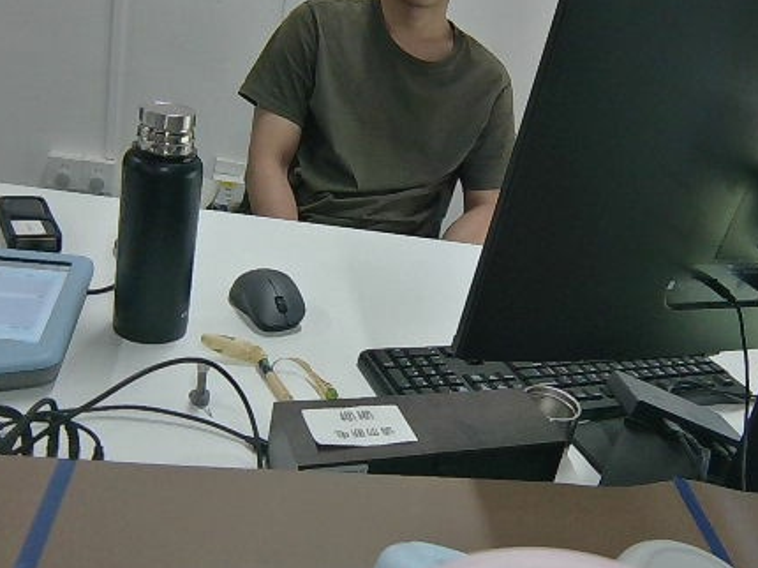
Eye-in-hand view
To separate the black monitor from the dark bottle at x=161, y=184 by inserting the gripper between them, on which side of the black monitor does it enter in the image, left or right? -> left
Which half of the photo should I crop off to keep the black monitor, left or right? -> left
